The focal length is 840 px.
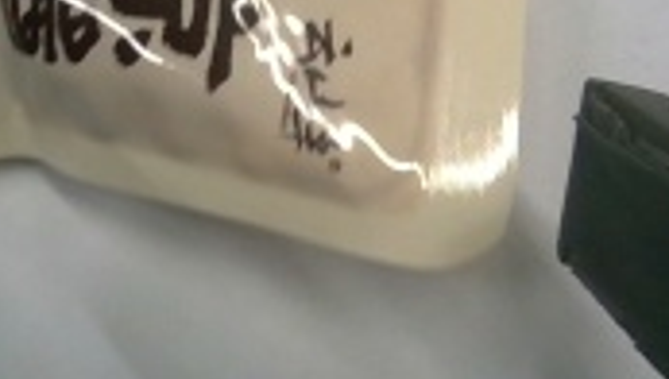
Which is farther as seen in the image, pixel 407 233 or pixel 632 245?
pixel 407 233

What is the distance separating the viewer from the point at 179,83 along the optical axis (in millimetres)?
106

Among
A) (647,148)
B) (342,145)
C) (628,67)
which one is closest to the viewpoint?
(647,148)

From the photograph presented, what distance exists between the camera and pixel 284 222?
0.373 ft

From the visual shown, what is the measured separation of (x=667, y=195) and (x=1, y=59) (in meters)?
0.08

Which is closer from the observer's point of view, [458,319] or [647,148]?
[647,148]

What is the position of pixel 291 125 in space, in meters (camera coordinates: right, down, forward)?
(-0.005, -0.008, 0.106)

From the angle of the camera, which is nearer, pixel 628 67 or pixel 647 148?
pixel 647 148

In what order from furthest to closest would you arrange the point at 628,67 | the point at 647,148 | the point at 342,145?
1. the point at 628,67
2. the point at 342,145
3. the point at 647,148

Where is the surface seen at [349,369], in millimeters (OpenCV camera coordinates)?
(1, 24, 120)

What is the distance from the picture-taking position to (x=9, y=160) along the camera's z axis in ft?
0.41

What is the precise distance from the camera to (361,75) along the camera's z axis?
108 mm

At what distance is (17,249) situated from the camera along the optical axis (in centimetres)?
12.2

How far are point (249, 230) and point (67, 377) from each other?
0.03 m

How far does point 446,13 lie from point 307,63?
0.02m

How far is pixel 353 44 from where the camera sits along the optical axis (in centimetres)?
10.8

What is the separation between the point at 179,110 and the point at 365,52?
0.98 inches

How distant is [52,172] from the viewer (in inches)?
4.92

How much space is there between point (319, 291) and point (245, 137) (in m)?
0.03

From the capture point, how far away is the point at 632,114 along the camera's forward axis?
8.8 centimetres

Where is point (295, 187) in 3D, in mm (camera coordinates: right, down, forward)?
(-5, 0, 110)

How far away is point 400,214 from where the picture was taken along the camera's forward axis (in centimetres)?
11.0
